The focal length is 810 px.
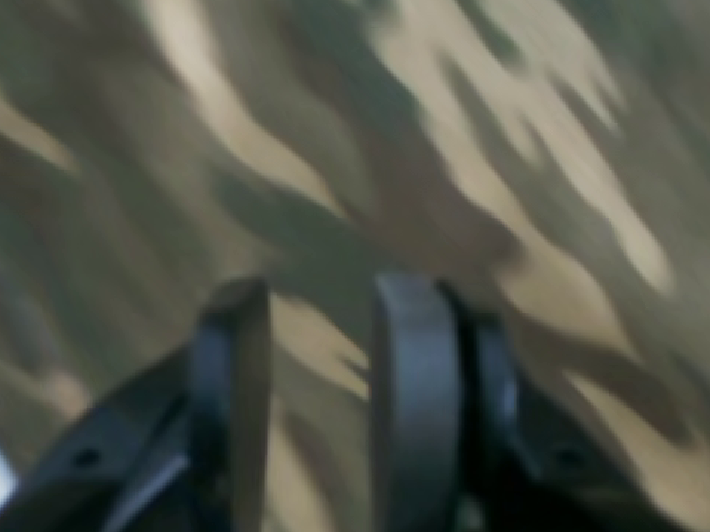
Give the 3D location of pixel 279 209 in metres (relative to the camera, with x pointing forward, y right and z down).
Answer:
(0.164, -0.015, -0.011)

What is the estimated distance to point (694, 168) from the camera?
14.4cm

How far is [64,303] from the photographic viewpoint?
180mm

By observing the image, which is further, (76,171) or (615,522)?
(76,171)

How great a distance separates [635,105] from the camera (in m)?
0.14

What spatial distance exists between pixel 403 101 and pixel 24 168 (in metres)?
0.08

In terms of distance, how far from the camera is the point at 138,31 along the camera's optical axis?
168 millimetres

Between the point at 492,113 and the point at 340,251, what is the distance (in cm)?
3.8

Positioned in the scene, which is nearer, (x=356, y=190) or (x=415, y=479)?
(x=415, y=479)

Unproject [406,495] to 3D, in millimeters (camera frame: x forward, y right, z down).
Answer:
(86, 6, 25)

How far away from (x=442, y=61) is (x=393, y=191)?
25 mm

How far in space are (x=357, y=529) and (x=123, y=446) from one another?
96 millimetres

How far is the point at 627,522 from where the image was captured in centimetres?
7.1

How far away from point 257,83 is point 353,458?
77 millimetres

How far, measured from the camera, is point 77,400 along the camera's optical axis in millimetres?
182

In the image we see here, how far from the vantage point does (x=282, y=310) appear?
16.6 cm

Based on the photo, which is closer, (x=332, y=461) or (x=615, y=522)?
(x=615, y=522)

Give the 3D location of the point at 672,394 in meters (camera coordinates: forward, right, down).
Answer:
(0.149, 0.059, 0.024)

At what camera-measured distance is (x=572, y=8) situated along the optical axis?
0.15m

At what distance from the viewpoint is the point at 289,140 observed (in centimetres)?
16.2
